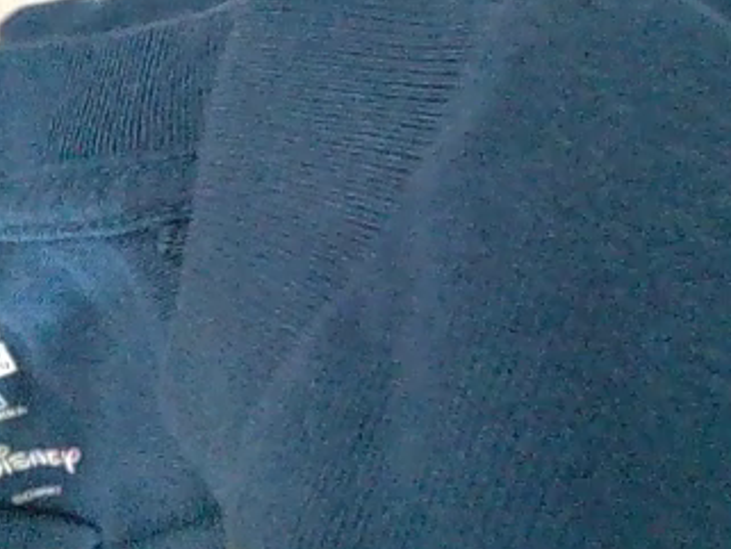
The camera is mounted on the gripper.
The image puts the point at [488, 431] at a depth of 5 centimeters.
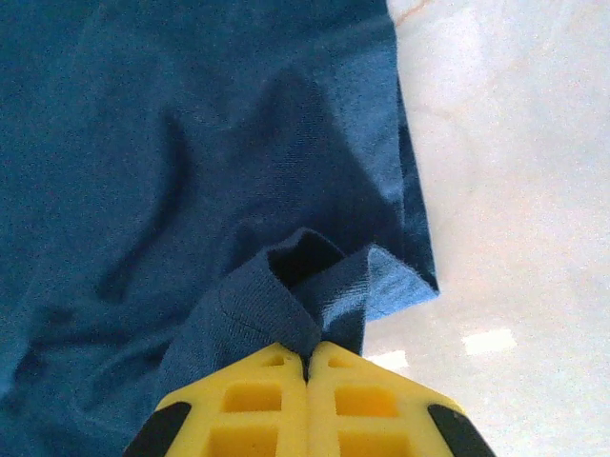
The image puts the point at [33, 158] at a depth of 17 centimeters.
